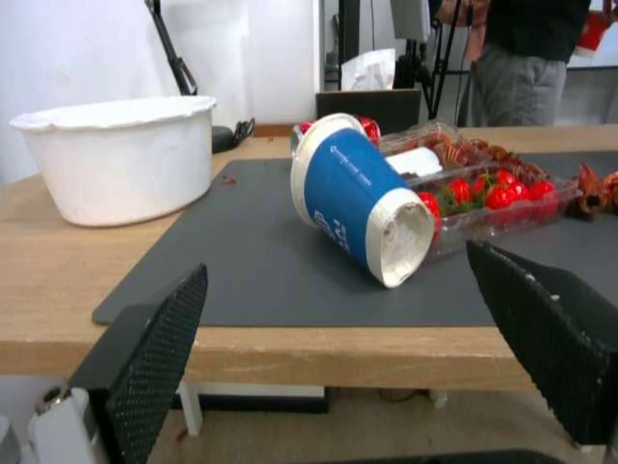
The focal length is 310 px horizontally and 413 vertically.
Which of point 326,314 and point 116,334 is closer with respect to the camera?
point 116,334

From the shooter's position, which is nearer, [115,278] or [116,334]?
[116,334]

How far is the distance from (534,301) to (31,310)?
31.3 cm

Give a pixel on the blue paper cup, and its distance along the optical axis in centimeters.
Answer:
(360, 197), 23.4 centimeters

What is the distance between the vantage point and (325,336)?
203mm

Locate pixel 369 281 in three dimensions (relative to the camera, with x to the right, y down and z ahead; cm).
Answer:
(4.9, 2.8, 25.2)

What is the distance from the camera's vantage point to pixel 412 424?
3.578ft

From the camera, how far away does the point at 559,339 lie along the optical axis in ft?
0.246

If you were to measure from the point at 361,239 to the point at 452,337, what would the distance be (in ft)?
0.258

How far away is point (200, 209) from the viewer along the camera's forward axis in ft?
1.281

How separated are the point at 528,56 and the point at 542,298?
3.986ft

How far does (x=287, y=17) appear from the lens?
2.326 feet

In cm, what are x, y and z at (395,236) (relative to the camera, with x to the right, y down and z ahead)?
(6.5, 0.0, 23.2)

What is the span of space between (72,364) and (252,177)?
12.60 inches

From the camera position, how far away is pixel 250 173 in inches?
20.13

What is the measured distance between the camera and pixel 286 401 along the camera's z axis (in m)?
1.144

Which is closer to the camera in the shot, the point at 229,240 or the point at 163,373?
the point at 163,373

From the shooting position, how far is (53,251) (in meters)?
0.315
